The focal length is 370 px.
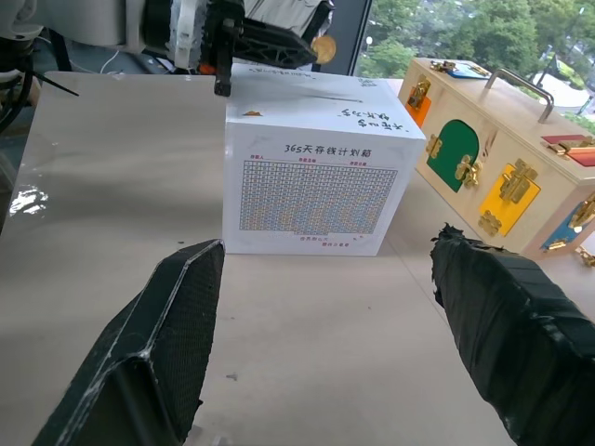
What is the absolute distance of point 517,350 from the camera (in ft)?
0.219

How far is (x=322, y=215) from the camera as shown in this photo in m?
0.337

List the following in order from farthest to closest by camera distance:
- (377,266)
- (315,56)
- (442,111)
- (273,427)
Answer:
(442,111) > (377,266) > (315,56) > (273,427)

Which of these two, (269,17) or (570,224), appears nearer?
(269,17)

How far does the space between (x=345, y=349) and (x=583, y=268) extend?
316mm

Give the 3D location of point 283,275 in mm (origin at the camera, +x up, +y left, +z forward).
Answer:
(-48, 9, 348)

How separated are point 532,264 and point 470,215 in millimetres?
400

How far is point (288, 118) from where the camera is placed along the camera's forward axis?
0.946 ft

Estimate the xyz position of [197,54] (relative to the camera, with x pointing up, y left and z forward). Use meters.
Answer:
(0.126, 0.070, 0.266)

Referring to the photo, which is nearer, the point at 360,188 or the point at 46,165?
the point at 360,188

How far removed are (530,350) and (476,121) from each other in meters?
0.419

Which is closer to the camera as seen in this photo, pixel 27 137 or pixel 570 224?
pixel 570 224

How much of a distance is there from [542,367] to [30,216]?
0.413 metres

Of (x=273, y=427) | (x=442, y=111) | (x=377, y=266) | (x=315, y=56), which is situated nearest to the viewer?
(x=273, y=427)

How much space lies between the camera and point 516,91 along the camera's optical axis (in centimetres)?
46.2

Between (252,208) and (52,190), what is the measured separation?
223mm

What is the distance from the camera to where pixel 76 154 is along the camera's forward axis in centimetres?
42.6

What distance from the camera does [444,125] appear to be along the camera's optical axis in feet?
1.517

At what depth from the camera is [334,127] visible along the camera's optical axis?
0.946 feet

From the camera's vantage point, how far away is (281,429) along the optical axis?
0.818 ft

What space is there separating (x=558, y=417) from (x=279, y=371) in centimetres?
23.9

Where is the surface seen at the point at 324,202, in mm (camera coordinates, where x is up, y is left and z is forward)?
(21, -29, 328)

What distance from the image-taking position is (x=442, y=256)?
0.321ft
